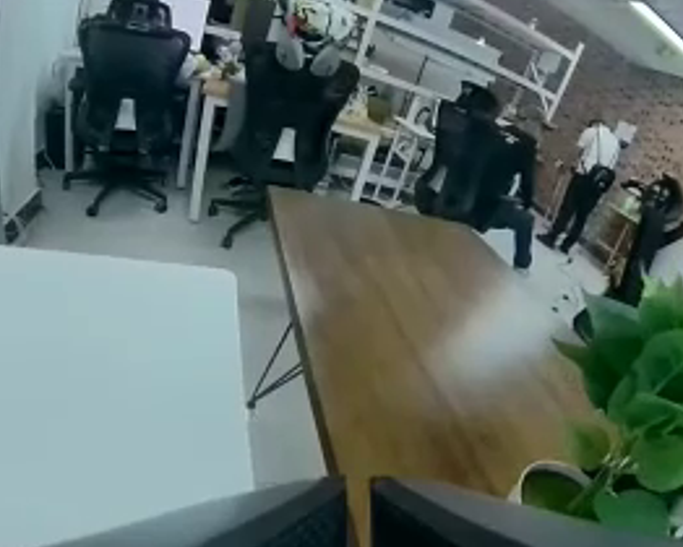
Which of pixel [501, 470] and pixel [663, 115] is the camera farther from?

pixel [663, 115]

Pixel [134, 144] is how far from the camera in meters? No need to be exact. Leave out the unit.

1.9

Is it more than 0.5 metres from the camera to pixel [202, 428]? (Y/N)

N

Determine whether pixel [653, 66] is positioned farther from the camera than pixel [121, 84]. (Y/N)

Y

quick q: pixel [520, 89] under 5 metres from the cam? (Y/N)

Y

